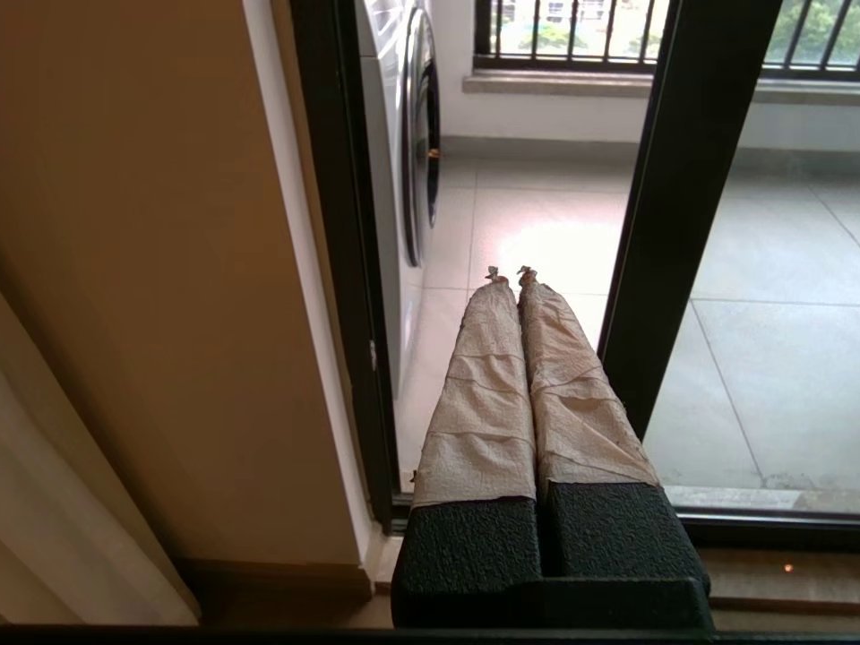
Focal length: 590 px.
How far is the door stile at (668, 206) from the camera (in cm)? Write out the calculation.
True span ~ 8.6 cm
Edge pixels: (629, 194), (713, 220)
Span in pixels = sqrt((713 - 629)**2 + (220 - 194)**2) = 88 px
Depth = focal length * true span / span in pixels = 590 * 8.6 / 88 = 57.7 cm
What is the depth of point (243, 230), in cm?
50.1
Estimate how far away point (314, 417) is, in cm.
67.5
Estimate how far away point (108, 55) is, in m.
0.402
